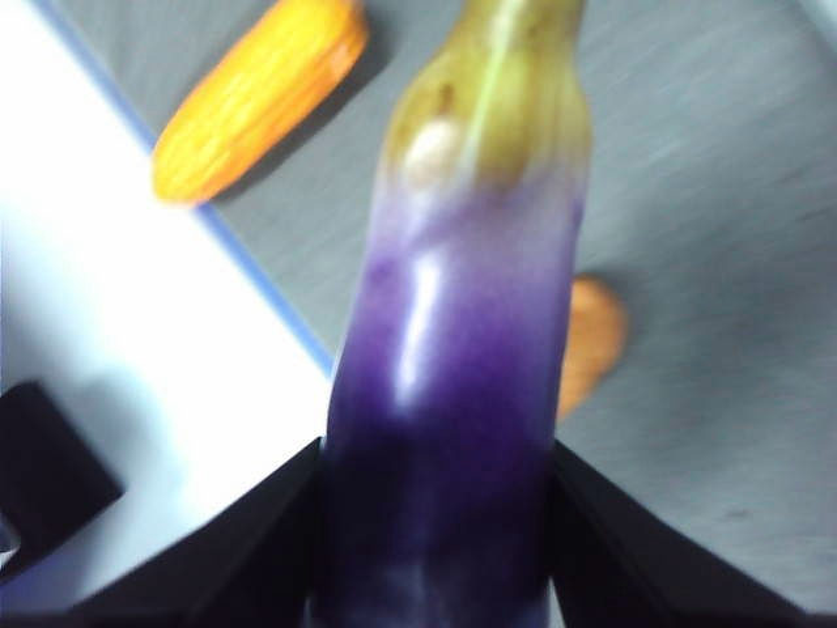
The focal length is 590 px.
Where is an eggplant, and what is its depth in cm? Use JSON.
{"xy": [445, 340], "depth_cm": 8.3}
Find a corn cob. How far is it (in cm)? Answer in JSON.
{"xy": [255, 98], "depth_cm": 28.9}
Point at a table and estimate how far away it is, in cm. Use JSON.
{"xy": [706, 196], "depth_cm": 31.8}
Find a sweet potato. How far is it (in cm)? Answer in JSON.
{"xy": [591, 340], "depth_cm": 29.8}
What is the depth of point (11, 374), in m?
0.338
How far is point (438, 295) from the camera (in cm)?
8.4
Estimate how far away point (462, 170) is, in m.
0.084
